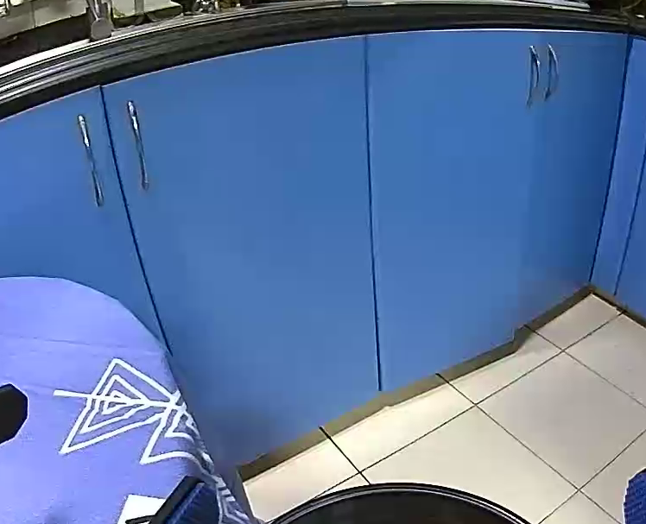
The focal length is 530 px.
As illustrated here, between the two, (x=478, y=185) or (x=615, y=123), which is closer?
(x=478, y=185)

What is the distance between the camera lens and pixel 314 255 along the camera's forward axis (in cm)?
82.7

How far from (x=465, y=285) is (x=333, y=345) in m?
0.301

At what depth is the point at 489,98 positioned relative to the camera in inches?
33.68

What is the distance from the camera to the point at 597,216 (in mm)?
1200

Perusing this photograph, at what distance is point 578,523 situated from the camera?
761mm

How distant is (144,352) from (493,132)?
0.747 meters

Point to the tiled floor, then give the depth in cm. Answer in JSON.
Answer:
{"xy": [560, 425], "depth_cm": 97.1}

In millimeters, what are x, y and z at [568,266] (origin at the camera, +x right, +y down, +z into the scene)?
(607, 1, 1221)

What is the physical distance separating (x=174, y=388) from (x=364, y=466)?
0.715m

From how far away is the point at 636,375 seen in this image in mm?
1060

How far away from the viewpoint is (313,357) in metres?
0.913

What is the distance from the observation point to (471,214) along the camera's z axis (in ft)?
3.145

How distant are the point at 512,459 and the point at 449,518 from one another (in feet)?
2.309

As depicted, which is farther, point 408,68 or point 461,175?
point 461,175

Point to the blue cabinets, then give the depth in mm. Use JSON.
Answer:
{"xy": [267, 226], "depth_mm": 764}

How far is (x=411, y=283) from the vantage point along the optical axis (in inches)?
37.58

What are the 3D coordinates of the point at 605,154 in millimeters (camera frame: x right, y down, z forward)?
(656, -274, 1115)

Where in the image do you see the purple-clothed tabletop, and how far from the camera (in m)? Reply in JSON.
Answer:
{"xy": [16, 347], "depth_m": 0.379}

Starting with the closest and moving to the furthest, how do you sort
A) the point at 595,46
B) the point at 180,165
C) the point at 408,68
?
1. the point at 180,165
2. the point at 408,68
3. the point at 595,46
